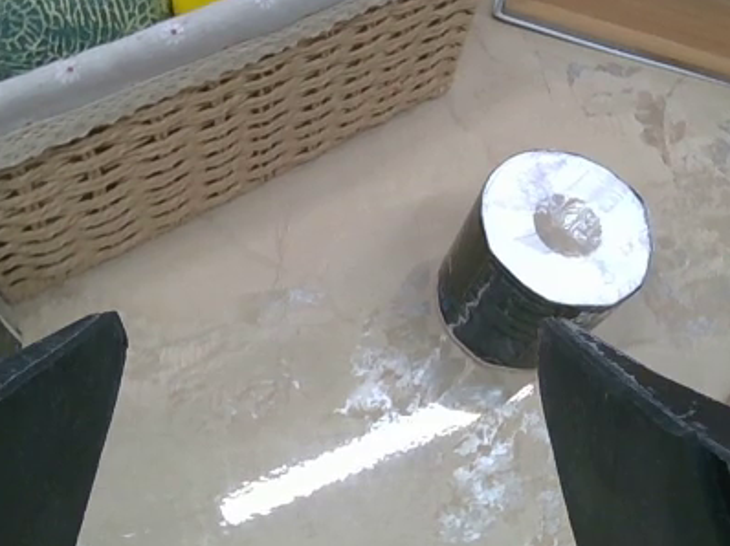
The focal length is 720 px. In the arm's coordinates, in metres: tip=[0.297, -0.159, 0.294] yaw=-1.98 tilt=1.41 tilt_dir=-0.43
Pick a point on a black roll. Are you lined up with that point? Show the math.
Black roll: pixel (545, 257)
Where the gripper would land if it went straight down: (276, 537)
Error right in the image ≈ 0.129 m
Error up in the image ≈ 0.124 m
Image right, in the arm's axes = (cos(yaw), sin(yaw)) = (cos(-1.98), sin(-1.98)) = (-0.398, -0.917)
Image up, in the arm's axes = (-sin(yaw), cos(yaw)) = (0.917, -0.398)
Move = error right × image right + error up × image up = 0.129 × (-0.398, -0.917) + 0.124 × (0.917, -0.398) = (0.062, -0.168) m
New position = tip + move = (0.297, -0.159) + (0.062, -0.168) = (0.359, -0.327) m
Distance to move = √(0.062² + (-0.168)²) = 0.179 m
Lined up (within 0.02 m)? 0.179 ≥ 0.02, so no
